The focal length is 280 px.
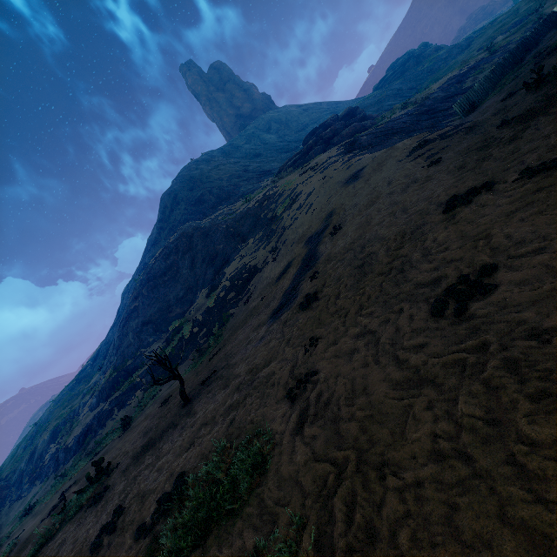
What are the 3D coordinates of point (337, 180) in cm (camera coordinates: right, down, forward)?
(315, -525, 1495)

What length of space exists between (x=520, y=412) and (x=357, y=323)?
259cm

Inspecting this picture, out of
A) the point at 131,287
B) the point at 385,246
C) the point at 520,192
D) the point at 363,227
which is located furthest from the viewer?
the point at 131,287

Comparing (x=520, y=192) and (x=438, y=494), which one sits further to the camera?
(x=520, y=192)

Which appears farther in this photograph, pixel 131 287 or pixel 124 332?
pixel 131 287

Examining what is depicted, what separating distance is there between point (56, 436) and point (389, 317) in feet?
121

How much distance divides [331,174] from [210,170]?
33093 millimetres

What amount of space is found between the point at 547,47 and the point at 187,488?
23307mm

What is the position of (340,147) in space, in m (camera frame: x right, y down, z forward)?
(4.64, -9.77, 20.78)

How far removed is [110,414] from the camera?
65.1 feet

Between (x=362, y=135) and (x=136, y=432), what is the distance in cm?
2326

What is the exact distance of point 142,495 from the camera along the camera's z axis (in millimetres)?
4984

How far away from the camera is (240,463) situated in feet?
10.2

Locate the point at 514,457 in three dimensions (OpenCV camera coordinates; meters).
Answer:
(1.23, 0.93, 1.45)

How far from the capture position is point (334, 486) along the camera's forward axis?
212 centimetres

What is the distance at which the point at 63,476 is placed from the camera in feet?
59.5

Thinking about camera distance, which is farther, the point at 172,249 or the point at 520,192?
the point at 172,249

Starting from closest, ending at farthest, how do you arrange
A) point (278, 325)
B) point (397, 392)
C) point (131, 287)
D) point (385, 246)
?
point (397, 392) → point (385, 246) → point (278, 325) → point (131, 287)

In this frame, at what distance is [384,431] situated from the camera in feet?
7.16

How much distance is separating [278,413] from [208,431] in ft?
7.19

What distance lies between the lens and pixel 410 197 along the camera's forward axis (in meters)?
7.51

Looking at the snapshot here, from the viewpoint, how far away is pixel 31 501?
20.0 m

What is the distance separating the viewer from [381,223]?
24.8ft
